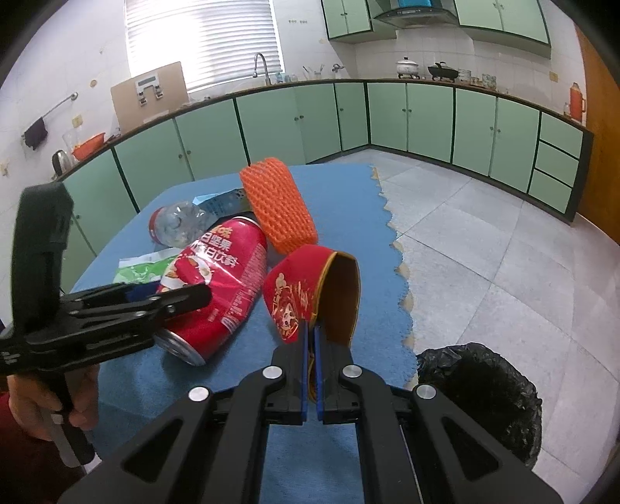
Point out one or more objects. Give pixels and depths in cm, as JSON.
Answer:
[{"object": "red paper cup", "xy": [306, 291], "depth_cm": 12.5}]

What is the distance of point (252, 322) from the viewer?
7.81 inches

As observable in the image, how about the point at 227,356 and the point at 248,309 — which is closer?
the point at 227,356

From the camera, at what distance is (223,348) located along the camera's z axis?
0.181 metres

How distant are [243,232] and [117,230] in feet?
5.080

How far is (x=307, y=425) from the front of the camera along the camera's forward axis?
0.129 metres

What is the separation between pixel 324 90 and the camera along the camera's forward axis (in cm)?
162.7

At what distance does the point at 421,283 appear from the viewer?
0.844 metres

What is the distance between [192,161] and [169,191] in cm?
100.2

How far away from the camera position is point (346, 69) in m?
2.125

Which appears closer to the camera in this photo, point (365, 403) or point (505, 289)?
point (365, 403)

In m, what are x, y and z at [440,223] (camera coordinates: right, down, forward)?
(0.694, -0.217, 1.121)

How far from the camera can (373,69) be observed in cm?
206.9

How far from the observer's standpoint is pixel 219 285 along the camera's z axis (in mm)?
187

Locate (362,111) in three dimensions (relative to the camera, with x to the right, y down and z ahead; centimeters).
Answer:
(52.6, -153.6, 199.0)

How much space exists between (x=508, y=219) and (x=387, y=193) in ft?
2.756

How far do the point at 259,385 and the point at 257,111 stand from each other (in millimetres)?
1791
